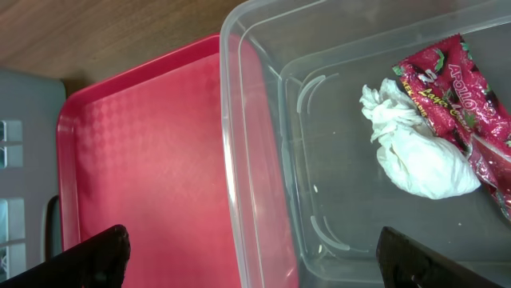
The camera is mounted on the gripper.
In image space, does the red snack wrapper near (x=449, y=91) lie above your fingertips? Yep.
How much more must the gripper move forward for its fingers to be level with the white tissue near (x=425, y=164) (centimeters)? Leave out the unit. 7
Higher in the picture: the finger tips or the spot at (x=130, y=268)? The finger tips.
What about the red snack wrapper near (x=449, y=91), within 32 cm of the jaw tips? Yep.
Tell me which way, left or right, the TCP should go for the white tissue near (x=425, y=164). right
